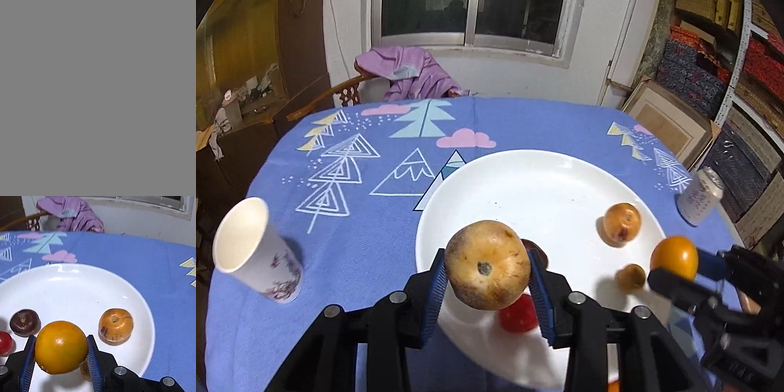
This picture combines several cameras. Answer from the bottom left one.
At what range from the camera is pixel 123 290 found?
0.862 feet

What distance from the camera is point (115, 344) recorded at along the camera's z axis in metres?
0.213

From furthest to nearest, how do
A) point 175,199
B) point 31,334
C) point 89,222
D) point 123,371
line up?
point 175,199 → point 89,222 → point 31,334 → point 123,371

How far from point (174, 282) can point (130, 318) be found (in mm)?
192

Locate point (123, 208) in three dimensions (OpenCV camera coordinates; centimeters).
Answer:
(21.9, -64.2, 112.1)

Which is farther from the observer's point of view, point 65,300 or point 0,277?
point 0,277

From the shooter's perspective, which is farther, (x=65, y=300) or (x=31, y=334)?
(x=65, y=300)

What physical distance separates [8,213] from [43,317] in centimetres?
120.2

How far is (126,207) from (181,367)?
46.67 inches

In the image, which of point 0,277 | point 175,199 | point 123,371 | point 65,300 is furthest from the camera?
point 175,199

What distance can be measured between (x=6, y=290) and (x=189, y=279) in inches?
15.32

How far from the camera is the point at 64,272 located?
29.6cm

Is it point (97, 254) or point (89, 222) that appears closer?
point (97, 254)

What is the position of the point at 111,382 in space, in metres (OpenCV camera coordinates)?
(0.008, 0.043, 0.073)

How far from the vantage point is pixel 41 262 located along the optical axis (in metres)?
0.364

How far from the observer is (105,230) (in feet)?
4.132

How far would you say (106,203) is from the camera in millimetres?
1127

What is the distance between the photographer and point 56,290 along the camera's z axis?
28.5cm

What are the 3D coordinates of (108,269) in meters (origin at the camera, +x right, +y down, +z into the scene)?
(0.024, -0.053, 0.352)

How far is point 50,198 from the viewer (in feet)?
3.056

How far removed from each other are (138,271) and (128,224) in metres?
0.985

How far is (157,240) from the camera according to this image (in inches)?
18.73

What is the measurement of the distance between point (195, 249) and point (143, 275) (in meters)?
0.276
